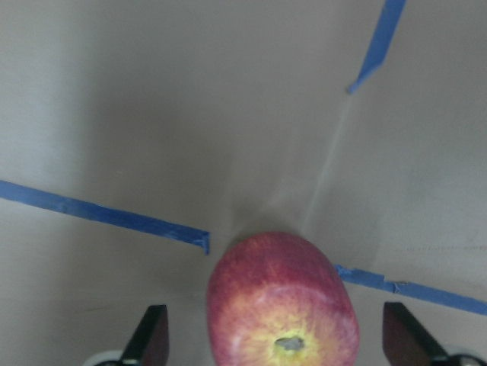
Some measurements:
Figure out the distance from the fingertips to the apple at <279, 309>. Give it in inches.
0.5in.

